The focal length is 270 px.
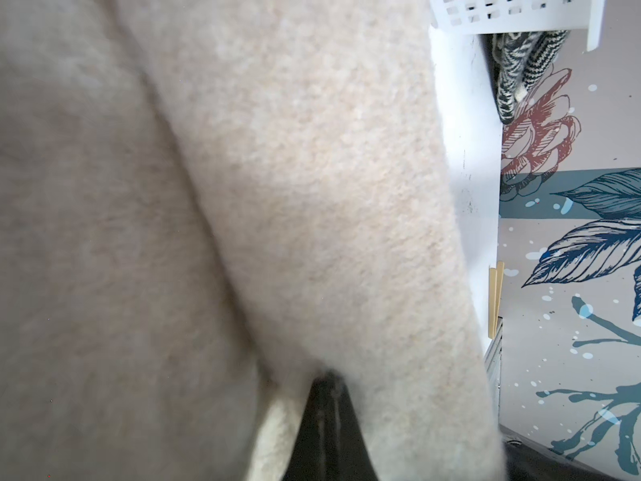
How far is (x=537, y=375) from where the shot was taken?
593 millimetres

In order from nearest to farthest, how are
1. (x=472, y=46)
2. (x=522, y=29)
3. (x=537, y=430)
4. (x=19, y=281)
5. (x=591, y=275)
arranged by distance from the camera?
(x=19, y=281) < (x=522, y=29) < (x=472, y=46) < (x=591, y=275) < (x=537, y=430)

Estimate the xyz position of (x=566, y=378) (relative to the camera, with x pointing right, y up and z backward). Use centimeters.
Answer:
(51.8, -27.2, -55.8)

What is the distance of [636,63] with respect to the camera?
0.41 m

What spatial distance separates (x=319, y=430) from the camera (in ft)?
0.23

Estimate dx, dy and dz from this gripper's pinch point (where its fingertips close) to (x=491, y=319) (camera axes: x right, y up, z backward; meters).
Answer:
(0.319, -0.090, -0.405)

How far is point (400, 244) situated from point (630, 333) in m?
0.69

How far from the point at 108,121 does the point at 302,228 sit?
0.05 metres

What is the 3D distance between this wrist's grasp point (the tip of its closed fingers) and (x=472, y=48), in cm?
39.4

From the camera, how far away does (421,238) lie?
0.07 metres

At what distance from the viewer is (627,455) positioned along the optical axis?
51.7cm

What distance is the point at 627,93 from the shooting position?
420 millimetres

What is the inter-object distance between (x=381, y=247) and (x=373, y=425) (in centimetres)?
5.6

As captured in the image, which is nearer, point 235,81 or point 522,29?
point 235,81

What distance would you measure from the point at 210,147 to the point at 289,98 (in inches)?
0.83

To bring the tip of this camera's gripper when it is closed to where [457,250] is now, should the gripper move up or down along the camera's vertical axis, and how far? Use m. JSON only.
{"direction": "up", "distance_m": 0.046}

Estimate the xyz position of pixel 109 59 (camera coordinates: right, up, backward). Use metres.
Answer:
(-0.046, 0.037, -0.059)

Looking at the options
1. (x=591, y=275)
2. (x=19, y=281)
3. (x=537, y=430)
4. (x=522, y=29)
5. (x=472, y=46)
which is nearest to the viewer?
(x=19, y=281)

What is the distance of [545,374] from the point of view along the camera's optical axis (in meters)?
0.58

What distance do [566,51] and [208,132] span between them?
26.42 inches

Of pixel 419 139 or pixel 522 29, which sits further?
pixel 522 29

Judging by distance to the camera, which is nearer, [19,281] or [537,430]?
[19,281]

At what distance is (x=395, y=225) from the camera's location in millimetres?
73

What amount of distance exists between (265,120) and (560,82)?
65.3 cm

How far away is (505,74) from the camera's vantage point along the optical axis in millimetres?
344

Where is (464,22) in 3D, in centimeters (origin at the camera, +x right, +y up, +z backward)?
(11.6, 16.4, -21.1)

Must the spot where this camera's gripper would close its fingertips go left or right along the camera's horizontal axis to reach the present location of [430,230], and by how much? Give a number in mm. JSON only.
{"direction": "right", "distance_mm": 29}
